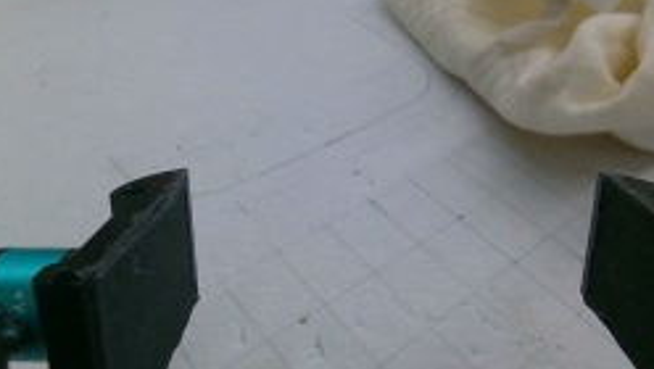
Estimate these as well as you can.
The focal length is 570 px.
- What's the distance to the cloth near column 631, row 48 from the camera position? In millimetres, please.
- 213 millimetres.
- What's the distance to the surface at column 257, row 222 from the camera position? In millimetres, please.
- 188 millimetres.
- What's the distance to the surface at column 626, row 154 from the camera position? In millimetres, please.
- 229 millimetres.
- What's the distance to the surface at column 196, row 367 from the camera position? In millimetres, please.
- 150 millimetres.
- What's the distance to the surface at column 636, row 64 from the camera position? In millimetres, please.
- 210 millimetres.
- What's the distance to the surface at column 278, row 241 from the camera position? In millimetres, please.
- 183 millimetres.
